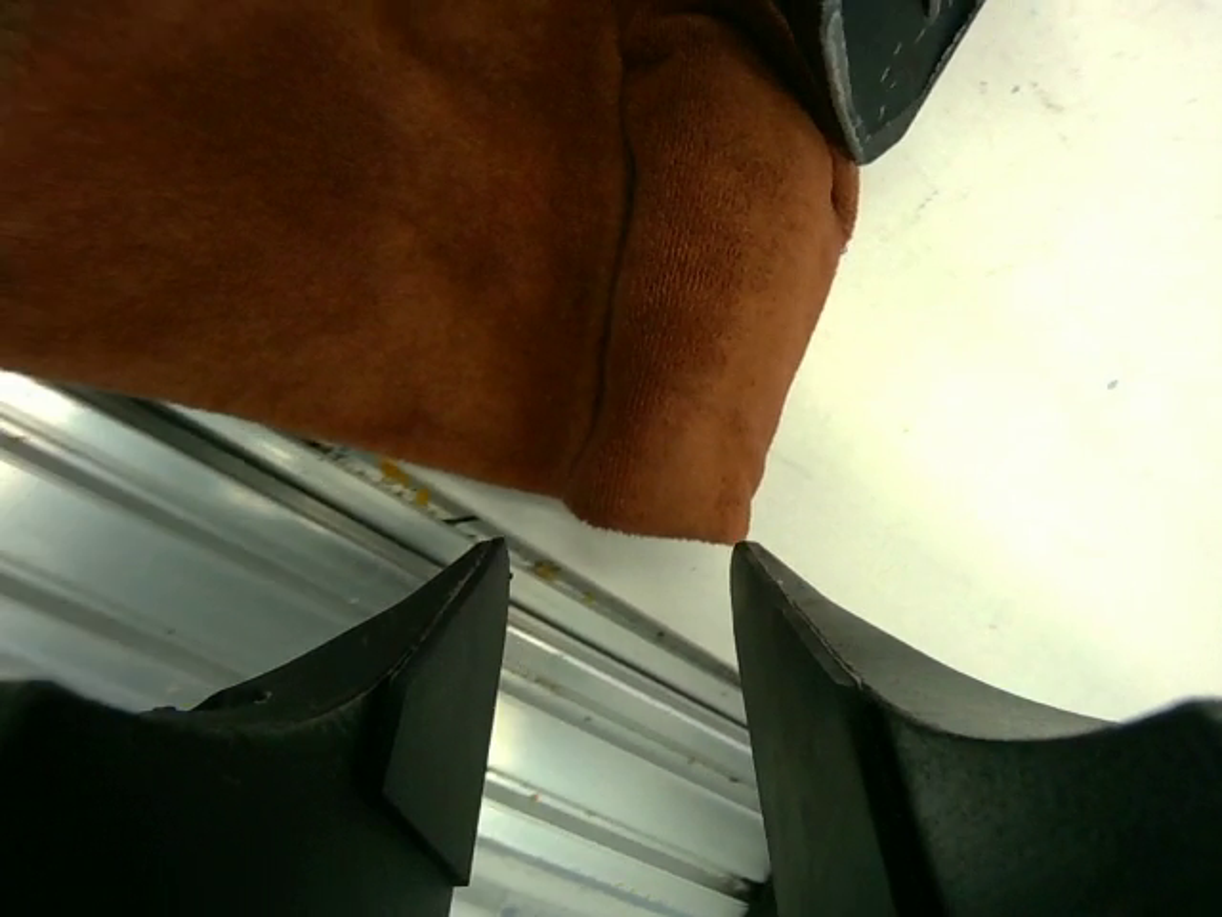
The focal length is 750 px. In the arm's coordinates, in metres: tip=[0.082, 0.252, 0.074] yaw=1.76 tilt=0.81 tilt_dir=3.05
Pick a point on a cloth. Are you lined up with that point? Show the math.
Cloth: pixel (520, 243)
Where the gripper would land if lowered straight down: (553, 508)
Error right in the image ≈ -0.012 m
Error up in the image ≈ 0.069 m
Image right, in the arm's axes = (cos(yaw), sin(yaw)) = (cos(1.76), sin(1.76)) = (-0.188, 0.982)
Image up, in the arm's axes = (-sin(yaw), cos(yaw)) = (-0.982, -0.188)
Move = error right × image right + error up × image up = -0.012 × (-0.188, 0.982) + 0.069 × (-0.982, -0.188) = (-0.066, -0.025) m
Goal = tip + move = (0.082, 0.252) + (-0.066, -0.025) = (0.016, 0.227) m
Length of the move = √((-0.066)² + (-0.025)²) = 0.071 m
Lined up (within 0.02 m)? 0.071 ≥ 0.02, so no
